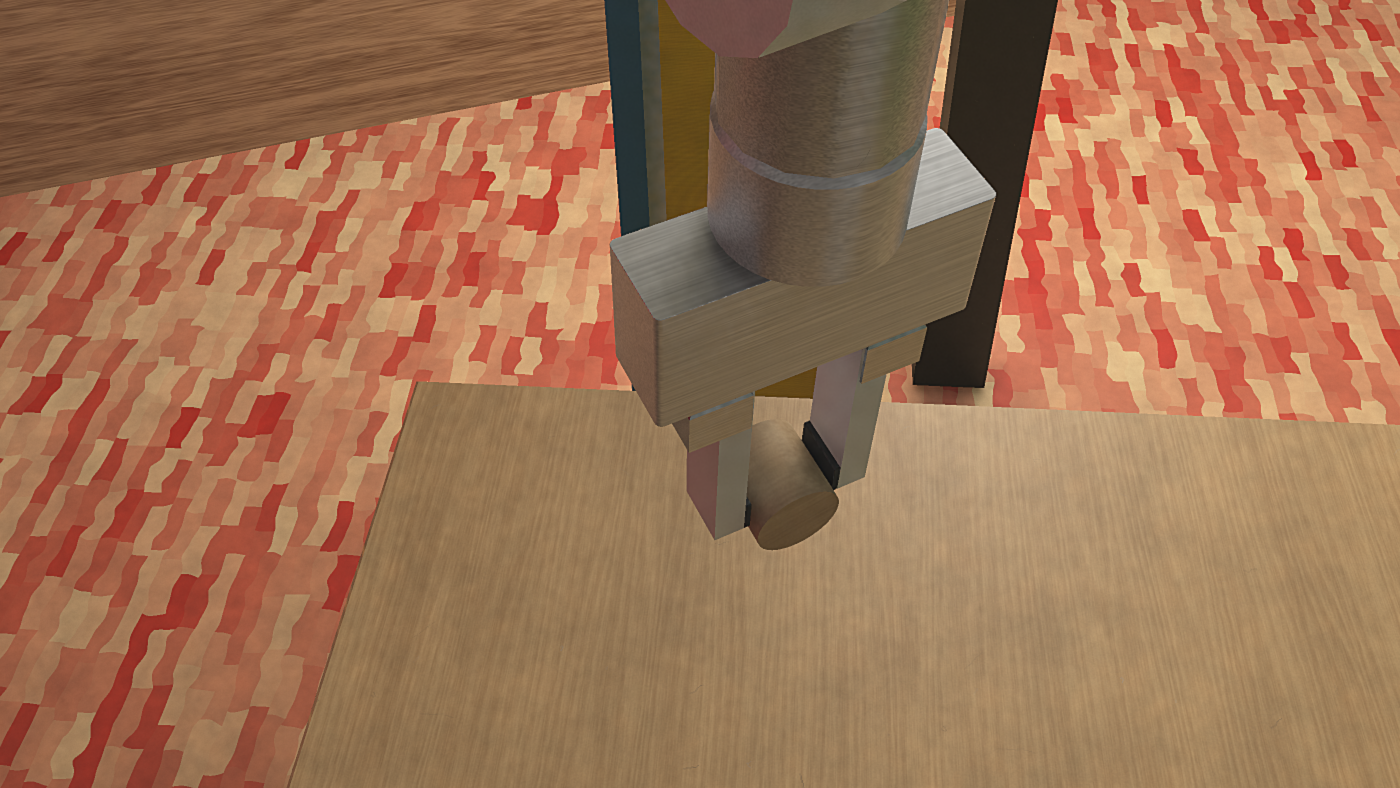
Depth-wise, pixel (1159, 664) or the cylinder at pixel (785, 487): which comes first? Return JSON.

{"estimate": "cylinder at pixel (785, 487)"}

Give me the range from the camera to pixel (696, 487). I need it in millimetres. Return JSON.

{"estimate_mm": 460}

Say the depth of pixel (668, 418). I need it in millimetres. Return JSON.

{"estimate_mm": 383}

